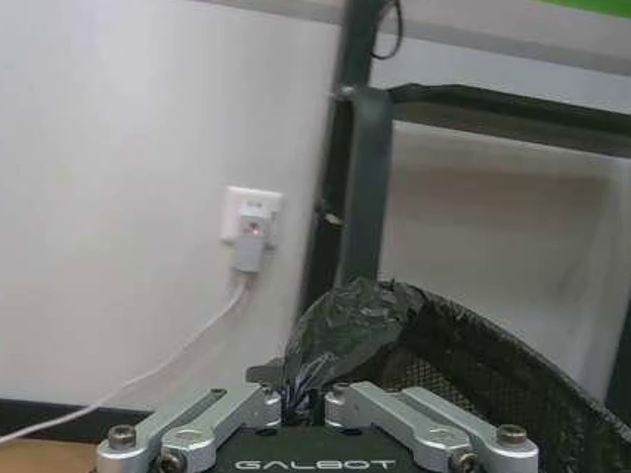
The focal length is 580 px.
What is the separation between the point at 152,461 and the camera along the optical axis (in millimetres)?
152

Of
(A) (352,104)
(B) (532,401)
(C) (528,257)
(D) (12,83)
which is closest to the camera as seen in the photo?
(B) (532,401)

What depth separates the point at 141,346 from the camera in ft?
2.931

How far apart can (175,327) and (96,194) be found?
0.237m

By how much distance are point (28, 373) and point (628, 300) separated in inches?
36.99

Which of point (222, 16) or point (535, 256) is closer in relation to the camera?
point (222, 16)

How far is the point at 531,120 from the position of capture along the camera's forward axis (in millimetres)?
643

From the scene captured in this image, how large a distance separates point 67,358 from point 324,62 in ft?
1.973

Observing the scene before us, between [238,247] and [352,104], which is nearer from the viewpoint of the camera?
[352,104]

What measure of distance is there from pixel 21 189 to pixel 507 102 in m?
0.665

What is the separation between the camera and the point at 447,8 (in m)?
0.897

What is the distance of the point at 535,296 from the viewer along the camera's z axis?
100.4 cm

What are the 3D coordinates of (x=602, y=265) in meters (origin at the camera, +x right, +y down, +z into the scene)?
(0.481, 0.049, 1.019)

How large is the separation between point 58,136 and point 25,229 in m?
0.148

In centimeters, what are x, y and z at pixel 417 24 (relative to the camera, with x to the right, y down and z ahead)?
(15.2, -31.9, 89.3)

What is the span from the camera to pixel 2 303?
0.844 metres

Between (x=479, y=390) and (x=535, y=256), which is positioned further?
(x=535, y=256)

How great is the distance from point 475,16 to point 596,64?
21.6 centimetres

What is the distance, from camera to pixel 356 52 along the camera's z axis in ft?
2.422

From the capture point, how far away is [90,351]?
880mm

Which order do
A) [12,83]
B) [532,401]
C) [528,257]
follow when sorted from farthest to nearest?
[528,257] → [12,83] → [532,401]

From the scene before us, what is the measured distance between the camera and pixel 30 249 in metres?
0.838

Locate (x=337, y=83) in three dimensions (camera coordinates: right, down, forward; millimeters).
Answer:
(27, -194, 745)
